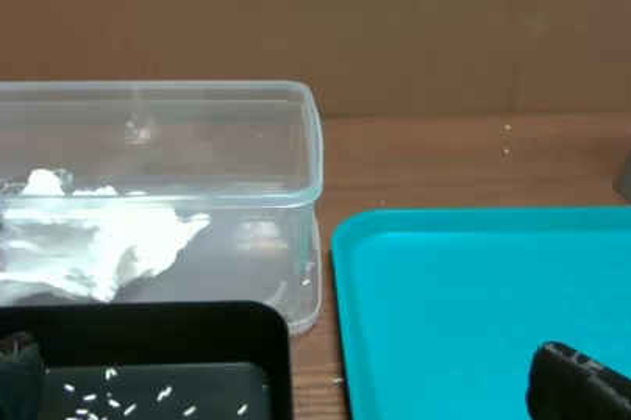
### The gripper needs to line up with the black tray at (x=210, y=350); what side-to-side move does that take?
left 0.046 m

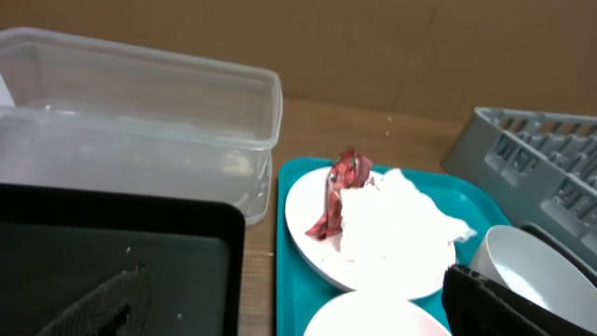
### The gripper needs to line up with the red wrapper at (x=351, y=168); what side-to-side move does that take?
right 0.063 m

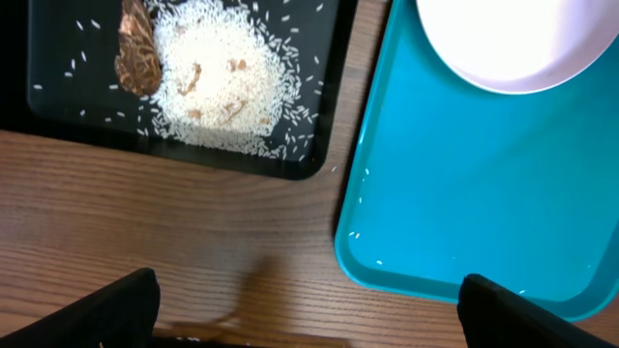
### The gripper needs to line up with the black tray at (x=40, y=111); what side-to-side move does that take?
left 0.234 m

